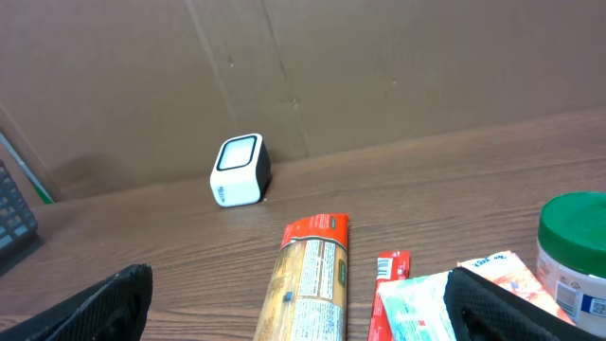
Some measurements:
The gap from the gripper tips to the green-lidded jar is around 0.21 m.
